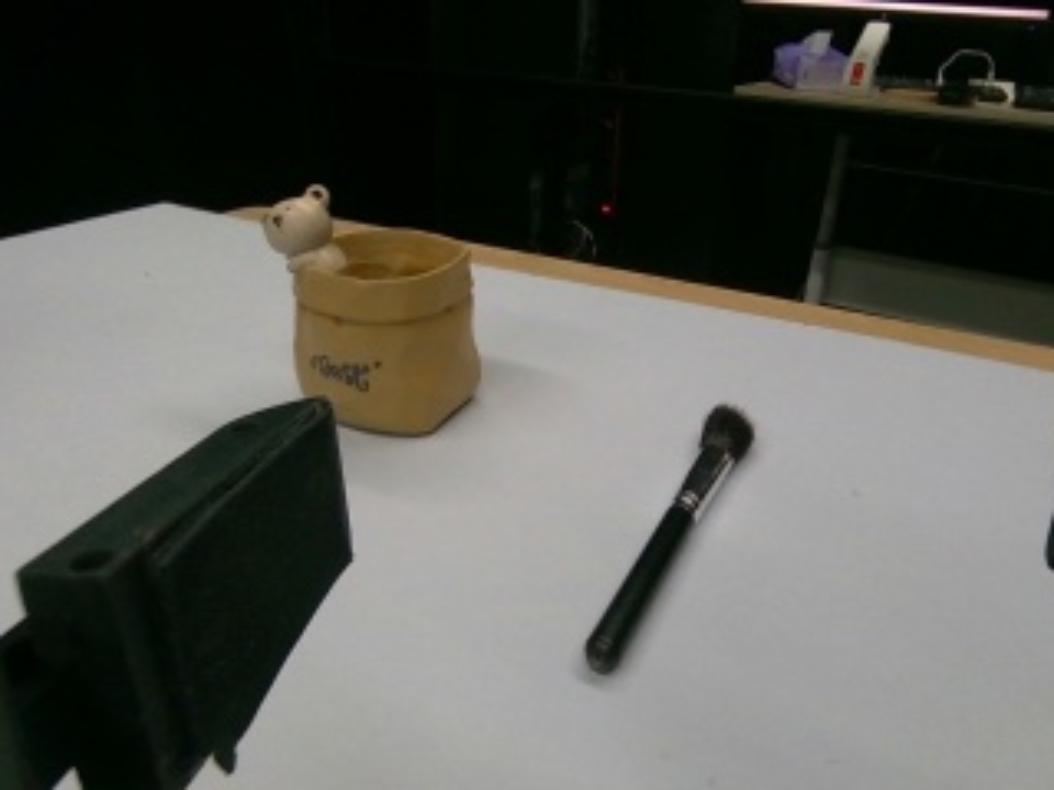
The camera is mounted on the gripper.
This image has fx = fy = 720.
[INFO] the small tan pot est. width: 0.08 meters
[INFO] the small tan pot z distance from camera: 0.30 meters
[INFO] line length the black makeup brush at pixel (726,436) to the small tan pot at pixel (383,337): 0.15 meters
